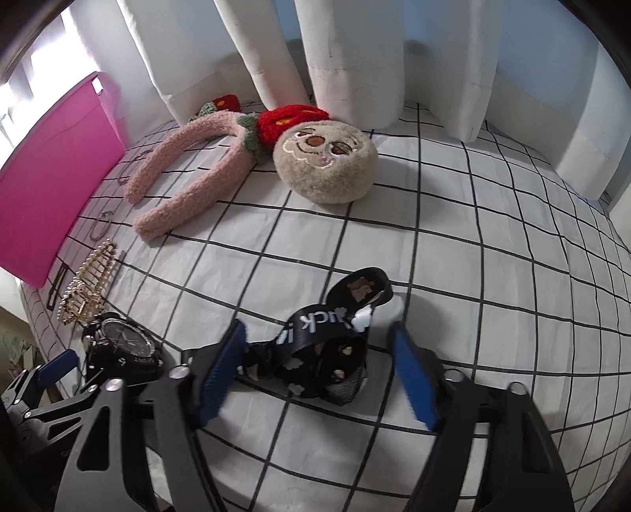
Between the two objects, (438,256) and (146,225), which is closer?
(438,256)

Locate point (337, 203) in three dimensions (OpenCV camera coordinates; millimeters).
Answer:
(14, -45, 167)

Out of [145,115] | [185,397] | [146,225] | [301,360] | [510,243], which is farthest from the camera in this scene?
[145,115]

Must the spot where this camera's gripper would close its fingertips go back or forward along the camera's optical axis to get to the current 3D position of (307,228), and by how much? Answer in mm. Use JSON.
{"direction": "forward", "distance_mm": 31}

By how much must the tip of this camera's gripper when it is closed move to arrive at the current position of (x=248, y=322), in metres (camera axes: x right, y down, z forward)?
(-0.041, -0.005, 0.005)

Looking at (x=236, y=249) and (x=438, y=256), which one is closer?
(x=438, y=256)

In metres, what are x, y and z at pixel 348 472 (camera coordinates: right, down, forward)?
(0.015, 0.102, 0.089)

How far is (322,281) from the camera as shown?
0.141 m

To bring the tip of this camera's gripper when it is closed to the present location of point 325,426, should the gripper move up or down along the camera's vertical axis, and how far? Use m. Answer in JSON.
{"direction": "down", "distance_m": 0.042}

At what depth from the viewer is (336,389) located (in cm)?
10.0

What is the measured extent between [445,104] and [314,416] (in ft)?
0.923

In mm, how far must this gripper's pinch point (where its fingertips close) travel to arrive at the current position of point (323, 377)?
32

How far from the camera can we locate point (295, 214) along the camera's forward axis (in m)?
0.167

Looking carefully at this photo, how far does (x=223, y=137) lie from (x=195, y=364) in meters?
0.256

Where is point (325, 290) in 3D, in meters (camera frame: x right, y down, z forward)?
(0.005, 0.013, 0.138)

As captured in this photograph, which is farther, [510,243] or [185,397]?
[510,243]

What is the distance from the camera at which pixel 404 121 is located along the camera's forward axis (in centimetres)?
21.5

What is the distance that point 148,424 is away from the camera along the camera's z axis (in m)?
0.103

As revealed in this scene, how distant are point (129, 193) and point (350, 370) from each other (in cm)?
26.5

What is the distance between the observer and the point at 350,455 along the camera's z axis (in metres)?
0.094

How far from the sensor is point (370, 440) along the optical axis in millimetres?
96

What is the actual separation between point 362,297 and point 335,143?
9.8cm

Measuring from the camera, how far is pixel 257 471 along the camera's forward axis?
0.092m

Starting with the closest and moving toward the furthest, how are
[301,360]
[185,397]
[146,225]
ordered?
[185,397] → [301,360] → [146,225]

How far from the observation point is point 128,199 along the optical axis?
0.643 feet

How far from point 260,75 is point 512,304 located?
28.6 cm

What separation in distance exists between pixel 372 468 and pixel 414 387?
0.188ft
